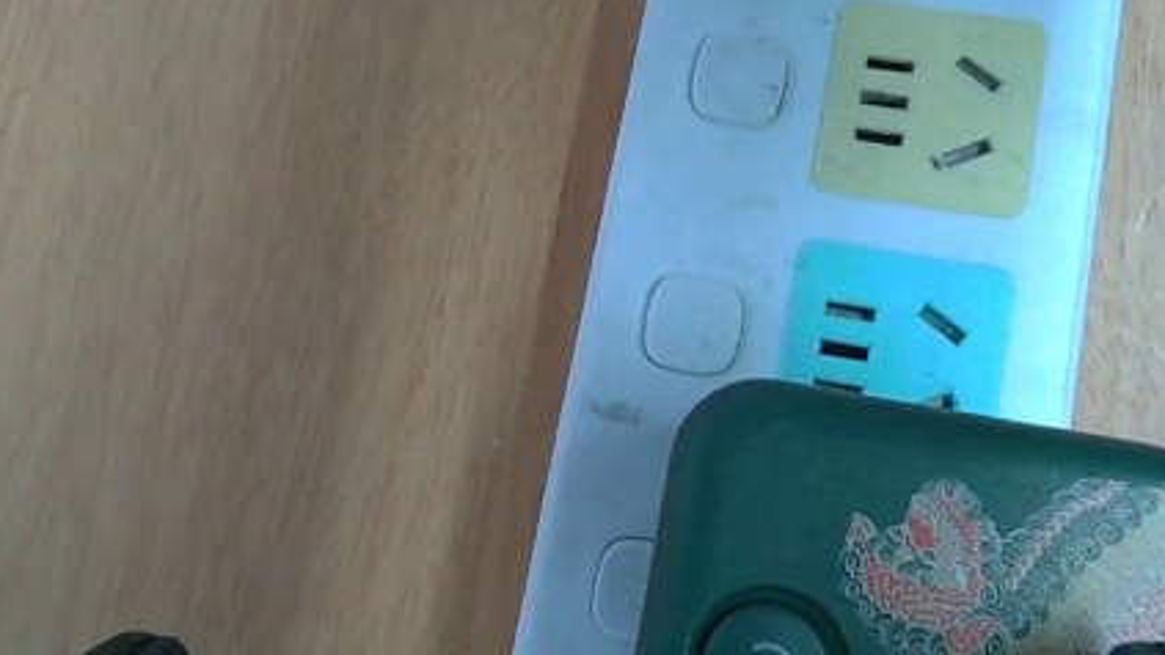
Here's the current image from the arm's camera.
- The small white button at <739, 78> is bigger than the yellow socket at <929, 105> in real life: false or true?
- false
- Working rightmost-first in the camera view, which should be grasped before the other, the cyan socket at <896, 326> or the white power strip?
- the cyan socket
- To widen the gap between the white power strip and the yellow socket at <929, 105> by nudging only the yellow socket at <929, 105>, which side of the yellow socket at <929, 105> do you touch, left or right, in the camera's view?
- left
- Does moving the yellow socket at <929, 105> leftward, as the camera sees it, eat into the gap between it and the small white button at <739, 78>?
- yes
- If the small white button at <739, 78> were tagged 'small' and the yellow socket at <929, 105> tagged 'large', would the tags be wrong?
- no
